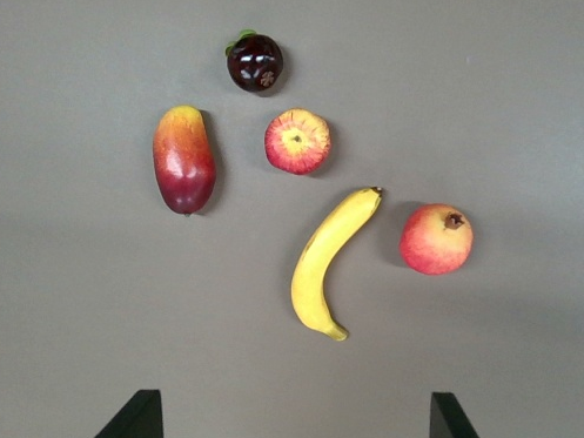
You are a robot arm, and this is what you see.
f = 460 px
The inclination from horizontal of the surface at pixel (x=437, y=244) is 5°.
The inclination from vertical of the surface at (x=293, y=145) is 87°.
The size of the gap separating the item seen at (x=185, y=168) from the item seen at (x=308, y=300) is 12.3 cm.
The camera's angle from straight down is 11°.
